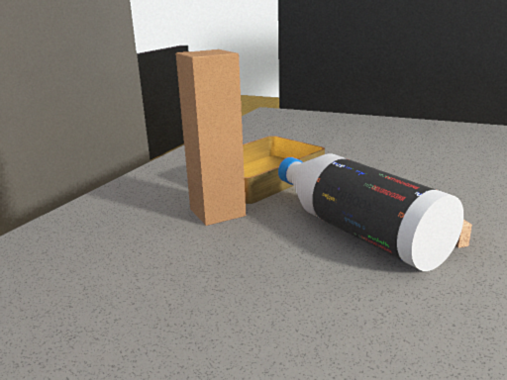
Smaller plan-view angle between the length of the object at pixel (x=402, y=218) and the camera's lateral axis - 56°
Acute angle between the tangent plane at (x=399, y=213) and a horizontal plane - 54°
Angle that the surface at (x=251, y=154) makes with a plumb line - 0°
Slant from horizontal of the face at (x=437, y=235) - 90°
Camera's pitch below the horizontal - 22°
